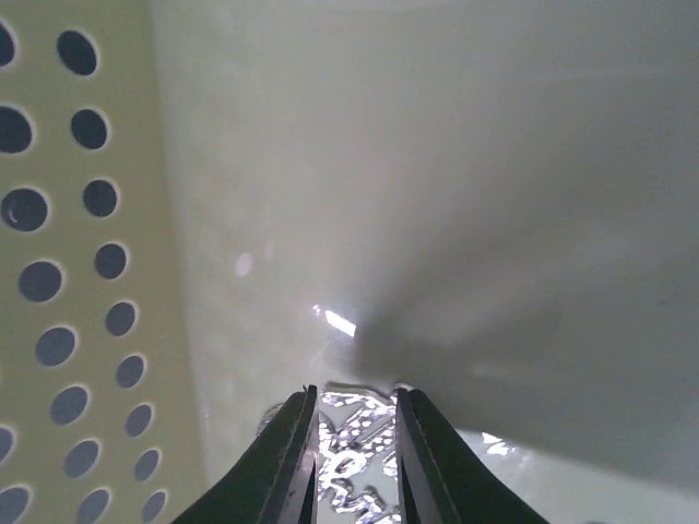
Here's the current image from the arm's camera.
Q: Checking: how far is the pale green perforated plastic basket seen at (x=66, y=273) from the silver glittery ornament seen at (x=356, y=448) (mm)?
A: approximately 81 millimetres
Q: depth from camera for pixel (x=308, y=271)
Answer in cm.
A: approximately 10.2 centimetres
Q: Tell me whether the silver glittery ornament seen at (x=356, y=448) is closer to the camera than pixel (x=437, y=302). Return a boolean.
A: false
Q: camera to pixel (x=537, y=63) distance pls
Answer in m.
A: approximately 0.072 metres
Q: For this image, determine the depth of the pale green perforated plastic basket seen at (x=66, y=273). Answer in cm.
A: approximately 9.3 centimetres
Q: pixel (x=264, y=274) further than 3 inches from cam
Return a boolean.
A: true
